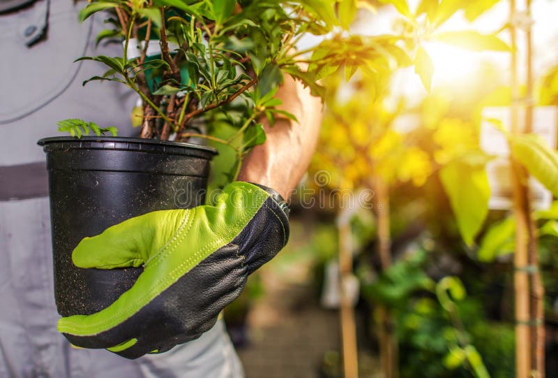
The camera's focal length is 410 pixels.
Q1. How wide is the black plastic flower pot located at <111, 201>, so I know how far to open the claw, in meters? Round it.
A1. Around 0.17 meters across.

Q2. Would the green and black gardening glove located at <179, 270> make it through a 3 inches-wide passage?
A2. No.

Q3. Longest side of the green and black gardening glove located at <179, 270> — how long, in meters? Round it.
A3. I'd put the green and black gardening glove located at <179, 270> at 0.23 meters.

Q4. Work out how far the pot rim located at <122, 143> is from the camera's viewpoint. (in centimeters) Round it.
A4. Close to 37 centimeters.

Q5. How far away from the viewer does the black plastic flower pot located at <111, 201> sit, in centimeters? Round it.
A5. Depth: 38 centimeters.

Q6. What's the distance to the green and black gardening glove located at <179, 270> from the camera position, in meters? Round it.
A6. The depth is 0.36 meters.

